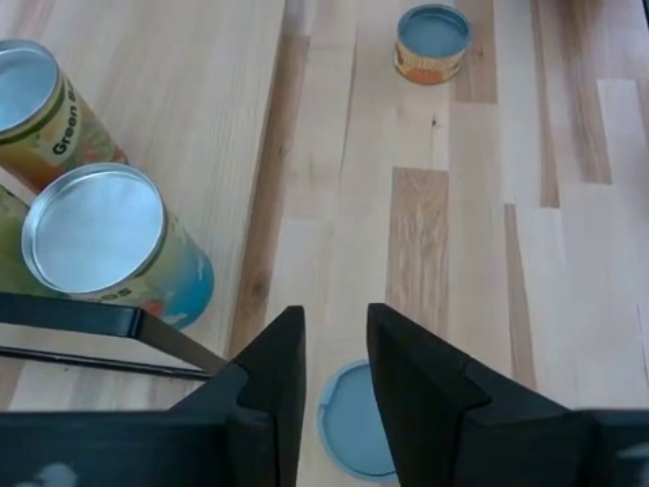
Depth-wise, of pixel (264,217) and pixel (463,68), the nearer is pixel (264,217).
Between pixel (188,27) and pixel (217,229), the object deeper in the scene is pixel (188,27).
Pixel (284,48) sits 433 mm from the camera.
